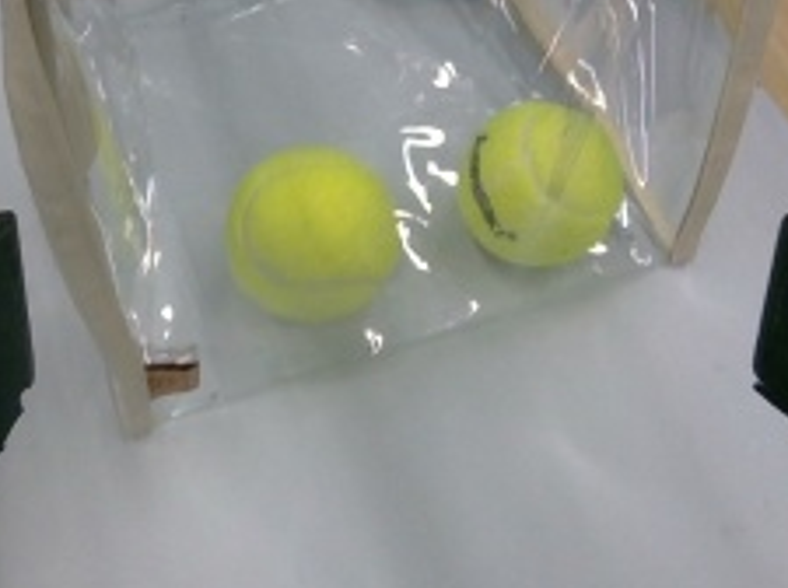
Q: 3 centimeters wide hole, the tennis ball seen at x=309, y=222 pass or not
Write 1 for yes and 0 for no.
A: 0
